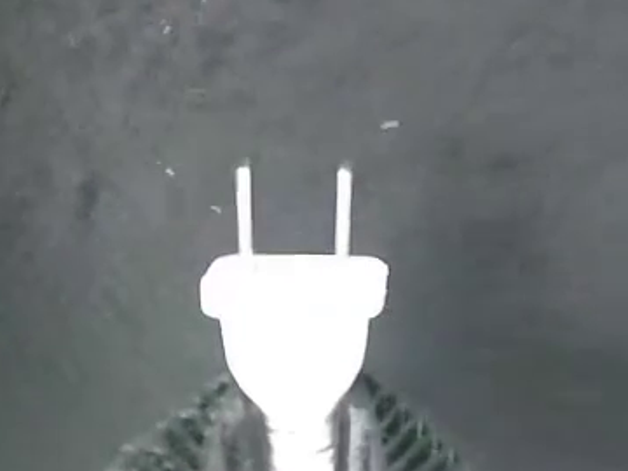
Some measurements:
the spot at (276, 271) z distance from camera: 11.2cm.
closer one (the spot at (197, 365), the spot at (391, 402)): The spot at (391, 402).
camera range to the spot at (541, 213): 16.3cm.
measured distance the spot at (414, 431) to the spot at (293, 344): 2.1cm.
